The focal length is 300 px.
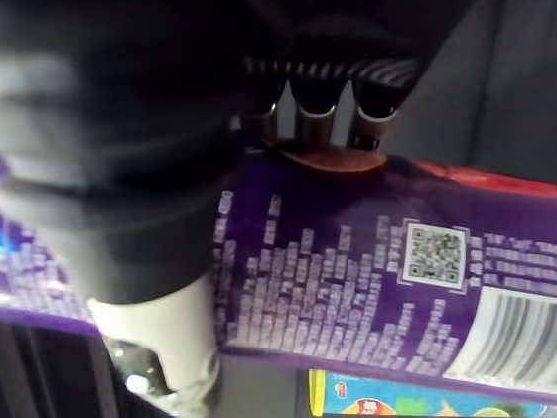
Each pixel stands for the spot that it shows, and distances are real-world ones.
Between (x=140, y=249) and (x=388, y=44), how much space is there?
0.219 feet

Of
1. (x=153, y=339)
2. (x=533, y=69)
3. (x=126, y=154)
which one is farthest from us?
(x=533, y=69)

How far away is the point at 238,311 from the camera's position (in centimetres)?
8.3

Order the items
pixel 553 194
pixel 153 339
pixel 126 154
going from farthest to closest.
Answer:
pixel 553 194, pixel 153 339, pixel 126 154

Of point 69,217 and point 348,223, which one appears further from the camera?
point 348,223

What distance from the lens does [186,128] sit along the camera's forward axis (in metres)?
0.05

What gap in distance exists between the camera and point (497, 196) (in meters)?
0.09

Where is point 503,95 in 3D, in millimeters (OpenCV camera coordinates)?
(236, -118, 334)

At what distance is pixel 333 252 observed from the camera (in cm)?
8.3

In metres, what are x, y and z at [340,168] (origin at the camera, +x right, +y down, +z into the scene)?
(0.019, -0.012, 0.093)

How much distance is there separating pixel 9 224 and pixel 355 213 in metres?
0.10

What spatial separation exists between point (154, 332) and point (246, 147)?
58mm

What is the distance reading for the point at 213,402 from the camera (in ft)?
0.27

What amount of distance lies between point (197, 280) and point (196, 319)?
1.0cm

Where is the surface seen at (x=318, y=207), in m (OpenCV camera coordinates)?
(0.011, -0.001, 0.086)

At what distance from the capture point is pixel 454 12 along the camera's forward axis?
0.07 m

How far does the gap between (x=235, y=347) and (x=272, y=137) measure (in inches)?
2.64

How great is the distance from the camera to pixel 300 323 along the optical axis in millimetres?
84

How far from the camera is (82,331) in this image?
0.291 feet

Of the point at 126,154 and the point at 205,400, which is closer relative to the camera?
the point at 126,154

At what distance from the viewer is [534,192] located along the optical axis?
96 mm

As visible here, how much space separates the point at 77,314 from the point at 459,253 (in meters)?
0.11

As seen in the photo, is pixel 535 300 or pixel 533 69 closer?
pixel 535 300
